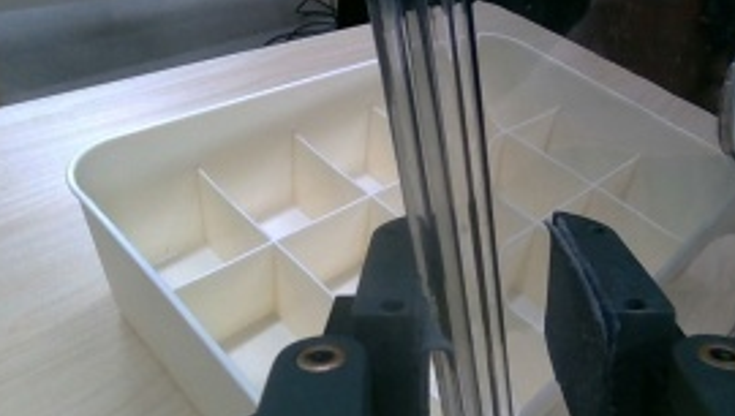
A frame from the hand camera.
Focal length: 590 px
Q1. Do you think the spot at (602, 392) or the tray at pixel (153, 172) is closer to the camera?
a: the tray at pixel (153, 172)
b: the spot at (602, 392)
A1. b

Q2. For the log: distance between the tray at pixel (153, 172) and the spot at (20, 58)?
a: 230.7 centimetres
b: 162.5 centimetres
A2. b

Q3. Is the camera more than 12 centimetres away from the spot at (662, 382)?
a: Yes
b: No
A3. b

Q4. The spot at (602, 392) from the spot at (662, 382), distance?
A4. 0.8 centimetres

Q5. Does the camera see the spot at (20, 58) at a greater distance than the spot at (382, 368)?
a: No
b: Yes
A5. b

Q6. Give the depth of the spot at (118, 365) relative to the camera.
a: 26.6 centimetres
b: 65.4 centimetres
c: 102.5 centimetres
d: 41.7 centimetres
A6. a

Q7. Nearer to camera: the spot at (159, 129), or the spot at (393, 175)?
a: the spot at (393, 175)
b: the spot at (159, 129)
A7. b

